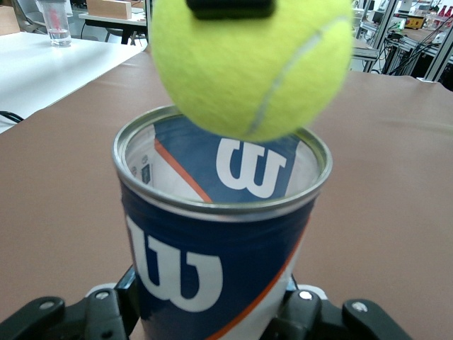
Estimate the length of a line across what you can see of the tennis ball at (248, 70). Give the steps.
Actual span: about 6.0 cm
Edge pixels: (158, 70), (346, 70)
Span in pixels = 346 - 158 = 188 px
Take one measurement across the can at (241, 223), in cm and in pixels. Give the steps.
Actual span: about 6.1 cm
Edge pixels: (126, 223), (306, 223)
Span in pixels = 306 - 126 = 180 px
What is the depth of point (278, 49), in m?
0.075
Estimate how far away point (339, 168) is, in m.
0.479
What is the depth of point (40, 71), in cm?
76.2
